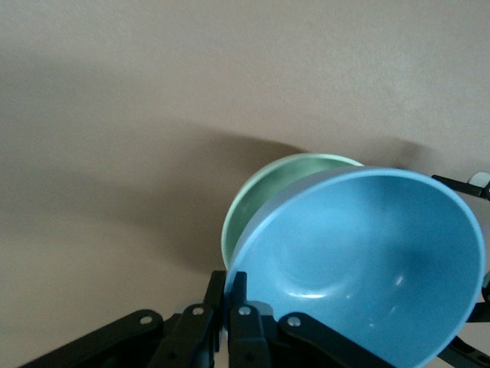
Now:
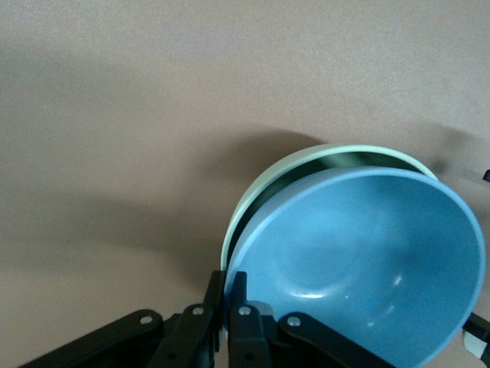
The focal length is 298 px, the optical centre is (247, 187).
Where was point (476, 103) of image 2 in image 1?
[427, 122]
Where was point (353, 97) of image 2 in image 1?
[324, 114]
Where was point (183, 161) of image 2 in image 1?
[186, 160]
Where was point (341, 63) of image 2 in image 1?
[315, 87]
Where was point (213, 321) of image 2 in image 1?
on the gripper
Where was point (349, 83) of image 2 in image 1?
[321, 103]
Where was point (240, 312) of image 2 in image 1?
on the gripper
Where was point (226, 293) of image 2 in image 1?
on the gripper
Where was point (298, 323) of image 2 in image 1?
on the gripper
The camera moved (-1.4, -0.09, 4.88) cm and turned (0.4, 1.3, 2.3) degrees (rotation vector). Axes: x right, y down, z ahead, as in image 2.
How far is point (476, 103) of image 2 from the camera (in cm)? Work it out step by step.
In image 1: (427, 122)
Lens distortion: small
Corrected for the turn = (427, 122) rotated by (-0.4, -1.3, -2.3) degrees = (415, 118)
Disparity in x = 415 - 476 = -61 px
Pixels from centre = 415 - 247 = 168 px
Depth = (focal length * move right - pixels from centre * move ahead) / disparity = (298 * (-1.4) - 168 * 4.88) / (-61) = (-417.2 - 819.84) / (-61) = -1237.04 / (-61) = 20.3 cm
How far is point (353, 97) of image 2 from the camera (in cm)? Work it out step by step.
In image 1: (324, 114)
Lens distortion: small
Corrected for the turn = (324, 114) rotated by (-0.4, -1.3, -2.3) degrees = (314, 114)
Disparity in x = 314 - 353 = -39 px
Pixels from centre = 314 - 247 = 67 px
Depth = (focal length * move right - pixels from centre * move ahead) / disparity = (298 * (-1.4) - 67 * 4.88) / (-39) = (-417.2 - 326.96) / (-39) = -744.16 / (-39) = 19.1 cm
